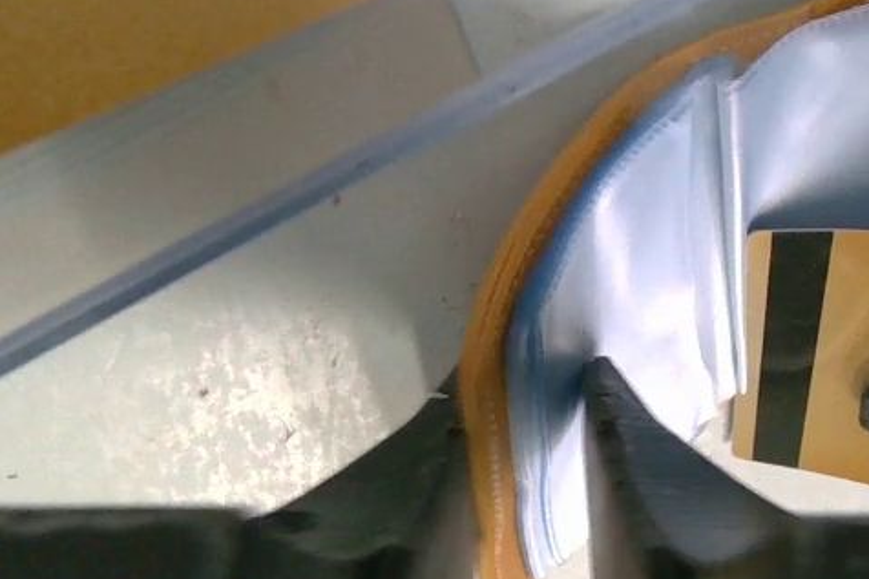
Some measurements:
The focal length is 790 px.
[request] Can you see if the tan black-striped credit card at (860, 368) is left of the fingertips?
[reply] No.
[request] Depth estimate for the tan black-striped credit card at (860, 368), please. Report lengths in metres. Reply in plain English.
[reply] I'd say 0.187m.
